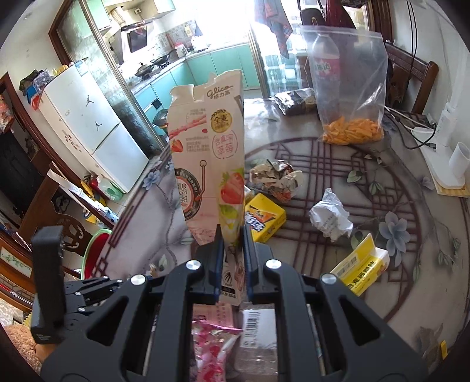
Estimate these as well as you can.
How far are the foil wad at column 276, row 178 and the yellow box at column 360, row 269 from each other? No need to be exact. In the real scene, the foil wad and the yellow box are separated by 0.19 meters, point to point.
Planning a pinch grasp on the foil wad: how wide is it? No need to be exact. The physical width of the foil wad comes out to 0.08 meters.
